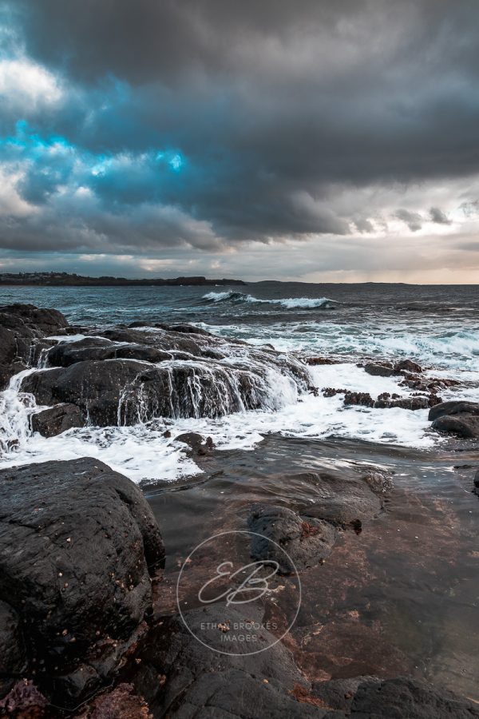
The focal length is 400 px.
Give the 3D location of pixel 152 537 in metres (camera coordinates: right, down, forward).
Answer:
(-1.08, 2.19, 4.89)

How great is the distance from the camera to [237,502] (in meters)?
6.73

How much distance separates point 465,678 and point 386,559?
65.5 inches

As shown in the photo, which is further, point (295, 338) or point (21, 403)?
point (295, 338)

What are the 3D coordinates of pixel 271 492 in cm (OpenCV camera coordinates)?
(58, 240, 714)

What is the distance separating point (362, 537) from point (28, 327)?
17.5 metres

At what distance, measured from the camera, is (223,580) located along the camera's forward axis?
474cm

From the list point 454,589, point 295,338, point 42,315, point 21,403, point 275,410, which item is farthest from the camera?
point 295,338

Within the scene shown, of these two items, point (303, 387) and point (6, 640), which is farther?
point (303, 387)

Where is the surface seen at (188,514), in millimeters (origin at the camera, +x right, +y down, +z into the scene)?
(-827, 2482, 6363)

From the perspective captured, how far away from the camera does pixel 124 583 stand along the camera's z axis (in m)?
3.95

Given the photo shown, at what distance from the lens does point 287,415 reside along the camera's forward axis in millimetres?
12844

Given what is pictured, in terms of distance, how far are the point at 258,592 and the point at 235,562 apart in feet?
1.92

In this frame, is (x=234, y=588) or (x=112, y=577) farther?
(x=234, y=588)

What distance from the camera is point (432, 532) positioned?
19.0ft

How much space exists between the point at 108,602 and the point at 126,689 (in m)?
0.68

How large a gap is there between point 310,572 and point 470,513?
3.19 m

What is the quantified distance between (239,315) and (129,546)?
4185cm

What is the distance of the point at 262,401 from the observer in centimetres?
1366

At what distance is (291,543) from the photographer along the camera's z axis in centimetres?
529

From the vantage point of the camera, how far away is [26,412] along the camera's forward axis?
10.8 meters

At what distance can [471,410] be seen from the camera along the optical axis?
11242mm

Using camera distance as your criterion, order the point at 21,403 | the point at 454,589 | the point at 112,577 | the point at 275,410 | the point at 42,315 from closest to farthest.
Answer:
the point at 112,577 < the point at 454,589 < the point at 21,403 < the point at 275,410 < the point at 42,315
